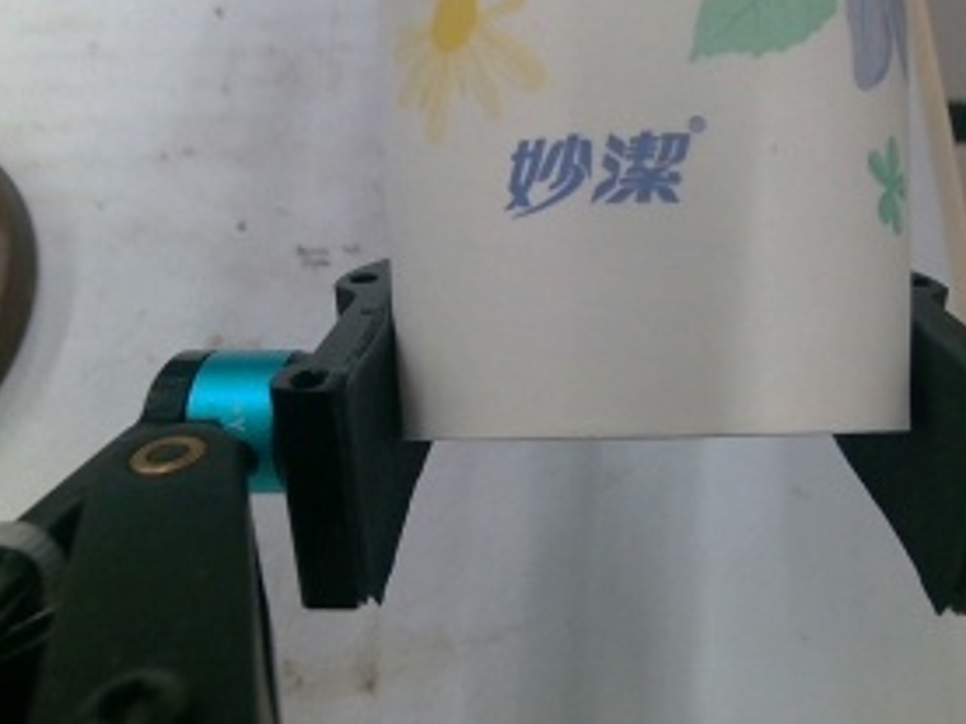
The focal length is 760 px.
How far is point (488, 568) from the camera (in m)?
0.17
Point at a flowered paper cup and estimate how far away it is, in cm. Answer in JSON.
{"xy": [649, 82], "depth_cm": 5.7}
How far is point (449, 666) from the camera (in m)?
0.16
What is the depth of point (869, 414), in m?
0.06
